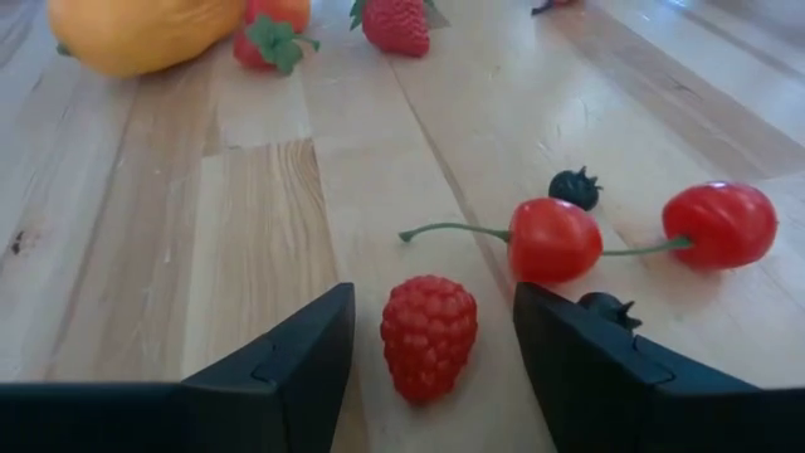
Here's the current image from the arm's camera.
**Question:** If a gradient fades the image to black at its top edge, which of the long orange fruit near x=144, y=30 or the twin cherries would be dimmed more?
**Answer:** The long orange fruit.

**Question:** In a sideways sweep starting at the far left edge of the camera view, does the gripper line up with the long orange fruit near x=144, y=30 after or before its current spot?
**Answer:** Before.

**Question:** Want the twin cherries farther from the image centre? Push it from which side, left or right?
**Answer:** Left.

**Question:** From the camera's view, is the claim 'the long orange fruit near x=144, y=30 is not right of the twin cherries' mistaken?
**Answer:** No.

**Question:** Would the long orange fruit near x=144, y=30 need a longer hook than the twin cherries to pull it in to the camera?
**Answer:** Yes.

